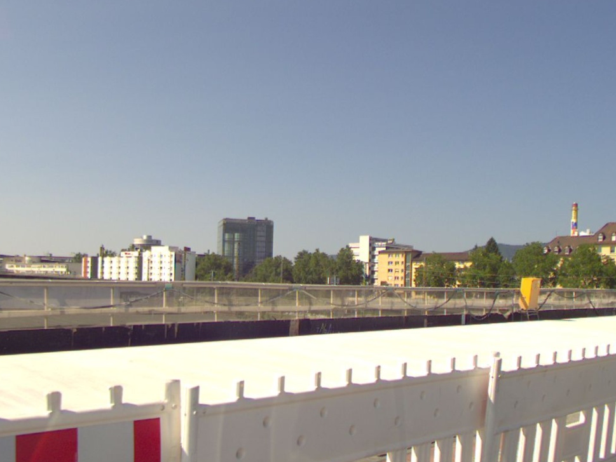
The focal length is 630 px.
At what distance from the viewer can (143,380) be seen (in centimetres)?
745

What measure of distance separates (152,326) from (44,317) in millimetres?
2213

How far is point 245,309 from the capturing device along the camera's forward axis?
1343 cm

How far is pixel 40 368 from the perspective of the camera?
7948 mm

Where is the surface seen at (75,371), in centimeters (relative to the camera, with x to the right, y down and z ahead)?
(-300, 175, 779)

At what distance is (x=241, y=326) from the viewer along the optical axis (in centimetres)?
1331

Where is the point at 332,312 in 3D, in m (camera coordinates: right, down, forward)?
(0.59, 1.93, 15.59)

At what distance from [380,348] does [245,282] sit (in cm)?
329

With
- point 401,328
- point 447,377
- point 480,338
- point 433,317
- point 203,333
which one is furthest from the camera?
point 433,317

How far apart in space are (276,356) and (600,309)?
22717mm

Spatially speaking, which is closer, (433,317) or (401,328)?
(401,328)

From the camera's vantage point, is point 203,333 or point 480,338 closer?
point 203,333

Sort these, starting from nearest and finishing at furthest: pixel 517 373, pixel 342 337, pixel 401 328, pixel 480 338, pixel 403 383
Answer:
pixel 403 383, pixel 517 373, pixel 342 337, pixel 480 338, pixel 401 328

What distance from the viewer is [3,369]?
25.1 ft

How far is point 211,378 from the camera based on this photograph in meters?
7.88

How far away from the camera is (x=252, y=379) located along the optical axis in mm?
7884

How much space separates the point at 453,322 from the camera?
64.1 ft

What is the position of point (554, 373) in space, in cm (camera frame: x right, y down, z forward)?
(370, 210, 994)

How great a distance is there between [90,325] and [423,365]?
5665 mm

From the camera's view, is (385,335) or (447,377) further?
(385,335)

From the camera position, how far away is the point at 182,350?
10271 millimetres

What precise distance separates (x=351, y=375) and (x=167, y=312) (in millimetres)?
4739

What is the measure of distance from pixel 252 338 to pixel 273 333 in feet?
2.18
